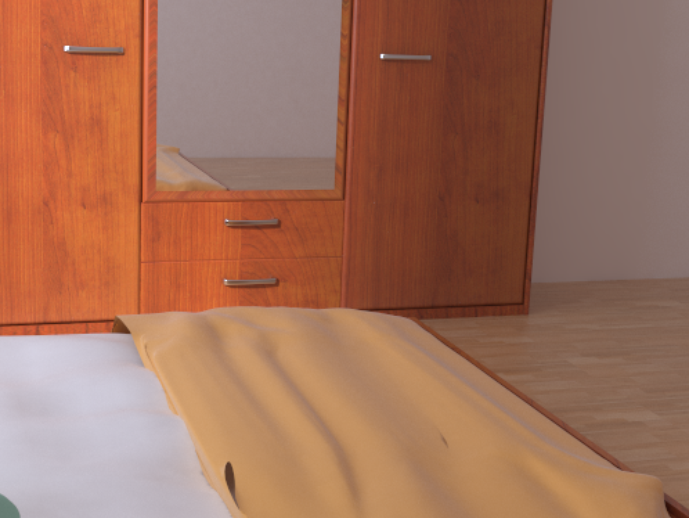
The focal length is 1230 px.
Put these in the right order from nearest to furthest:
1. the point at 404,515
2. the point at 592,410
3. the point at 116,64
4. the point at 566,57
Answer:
the point at 404,515 < the point at 592,410 < the point at 116,64 < the point at 566,57

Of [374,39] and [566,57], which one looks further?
[566,57]

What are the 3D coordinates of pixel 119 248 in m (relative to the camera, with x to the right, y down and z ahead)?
(-0.72, -0.03, 3.91)

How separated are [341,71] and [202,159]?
21.2 inches

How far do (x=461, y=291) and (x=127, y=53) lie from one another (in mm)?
1420

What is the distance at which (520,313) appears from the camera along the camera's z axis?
14.5 ft

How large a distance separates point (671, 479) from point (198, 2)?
6.60 ft

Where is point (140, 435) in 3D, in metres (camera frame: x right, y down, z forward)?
(-0.36, 0.32, 2.19)

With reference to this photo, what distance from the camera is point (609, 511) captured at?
6.25 feet

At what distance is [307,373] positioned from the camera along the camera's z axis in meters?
2.51

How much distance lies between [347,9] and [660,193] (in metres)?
1.74

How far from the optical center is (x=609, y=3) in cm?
477

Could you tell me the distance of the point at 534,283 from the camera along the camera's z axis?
4.92 m

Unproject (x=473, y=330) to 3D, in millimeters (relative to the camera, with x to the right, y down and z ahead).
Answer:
(440, 243, 4185)

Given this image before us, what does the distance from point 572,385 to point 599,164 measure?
1529 mm

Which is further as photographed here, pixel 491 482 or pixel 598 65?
pixel 598 65

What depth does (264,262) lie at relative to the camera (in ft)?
13.4

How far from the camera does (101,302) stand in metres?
3.93

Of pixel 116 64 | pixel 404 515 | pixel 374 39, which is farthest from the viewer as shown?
pixel 374 39

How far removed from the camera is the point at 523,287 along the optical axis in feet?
14.4

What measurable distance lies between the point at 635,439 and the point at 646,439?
3 centimetres

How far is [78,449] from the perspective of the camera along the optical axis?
2126mm
